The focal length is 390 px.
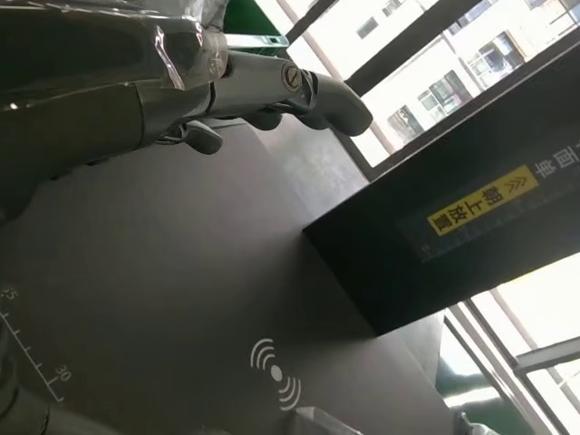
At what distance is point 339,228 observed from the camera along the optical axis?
1.466 ft

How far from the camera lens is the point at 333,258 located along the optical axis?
0.459 metres

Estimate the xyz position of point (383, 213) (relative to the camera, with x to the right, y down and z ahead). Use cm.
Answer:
(9.9, -0.4, 42.0)

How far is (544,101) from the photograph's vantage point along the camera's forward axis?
33.5 centimetres

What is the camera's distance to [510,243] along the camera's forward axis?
0.376 metres

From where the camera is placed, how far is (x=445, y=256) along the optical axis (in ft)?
1.325

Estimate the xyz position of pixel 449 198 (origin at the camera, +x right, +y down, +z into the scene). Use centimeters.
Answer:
(15.5, -1.8, 38.7)

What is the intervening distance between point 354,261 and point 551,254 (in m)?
0.186

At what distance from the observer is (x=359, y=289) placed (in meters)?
0.454

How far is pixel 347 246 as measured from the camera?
1.471 ft

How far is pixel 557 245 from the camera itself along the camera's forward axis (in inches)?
14.24

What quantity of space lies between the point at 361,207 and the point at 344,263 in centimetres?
7.0

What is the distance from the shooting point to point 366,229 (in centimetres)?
43.3

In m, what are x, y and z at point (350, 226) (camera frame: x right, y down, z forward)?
(0.067, 0.010, 0.441)
